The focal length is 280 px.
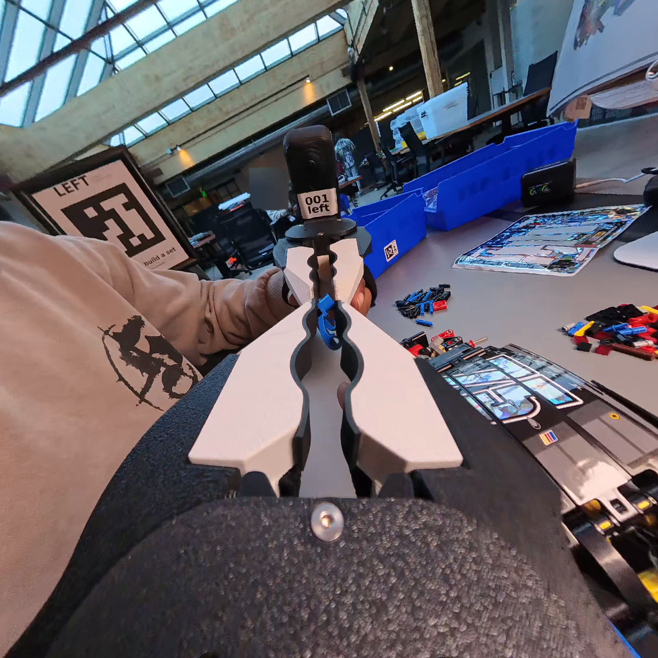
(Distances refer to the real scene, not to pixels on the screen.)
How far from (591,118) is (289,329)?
599.6 cm

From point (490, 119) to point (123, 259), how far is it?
11.339 feet

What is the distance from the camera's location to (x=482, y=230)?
52.9 cm

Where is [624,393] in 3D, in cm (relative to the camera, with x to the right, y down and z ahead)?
(20.1, 4.4, 18.8)

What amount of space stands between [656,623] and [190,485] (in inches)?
5.69

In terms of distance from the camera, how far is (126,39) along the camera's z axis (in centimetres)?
461.9

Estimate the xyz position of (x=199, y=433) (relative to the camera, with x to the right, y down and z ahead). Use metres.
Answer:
(-0.032, 0.026, 0.069)

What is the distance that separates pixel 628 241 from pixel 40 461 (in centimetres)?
60.3

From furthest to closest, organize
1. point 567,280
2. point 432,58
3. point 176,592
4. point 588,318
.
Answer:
point 432,58
point 567,280
point 588,318
point 176,592

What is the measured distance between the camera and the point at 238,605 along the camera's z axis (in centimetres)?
4.1

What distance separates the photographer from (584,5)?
0.918 feet

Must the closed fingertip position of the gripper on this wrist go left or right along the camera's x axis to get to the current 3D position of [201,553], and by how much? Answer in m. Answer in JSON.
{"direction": "left", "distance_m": 0.021}

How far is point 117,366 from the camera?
0.956 feet

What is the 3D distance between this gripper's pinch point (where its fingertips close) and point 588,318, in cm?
25.4

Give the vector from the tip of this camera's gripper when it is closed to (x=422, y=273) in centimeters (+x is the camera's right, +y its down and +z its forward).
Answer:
(16.2, -8.2, 32.3)

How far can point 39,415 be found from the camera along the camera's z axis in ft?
0.703

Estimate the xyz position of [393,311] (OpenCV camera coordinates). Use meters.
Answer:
(0.096, -0.027, 0.409)

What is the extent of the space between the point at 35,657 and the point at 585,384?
19.3cm

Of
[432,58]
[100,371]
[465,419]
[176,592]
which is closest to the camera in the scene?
[176,592]

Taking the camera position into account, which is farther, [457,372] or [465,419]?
[457,372]

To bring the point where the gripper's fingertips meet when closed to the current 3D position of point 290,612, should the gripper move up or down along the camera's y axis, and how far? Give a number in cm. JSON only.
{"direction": "down", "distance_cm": 5.5}

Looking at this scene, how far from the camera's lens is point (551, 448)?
119mm

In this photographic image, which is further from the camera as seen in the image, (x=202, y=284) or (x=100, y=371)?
(x=202, y=284)

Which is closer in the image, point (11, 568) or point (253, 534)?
point (253, 534)

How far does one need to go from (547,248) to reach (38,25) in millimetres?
7848

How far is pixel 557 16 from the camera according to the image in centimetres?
366.6

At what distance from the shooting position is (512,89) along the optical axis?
4.497 metres
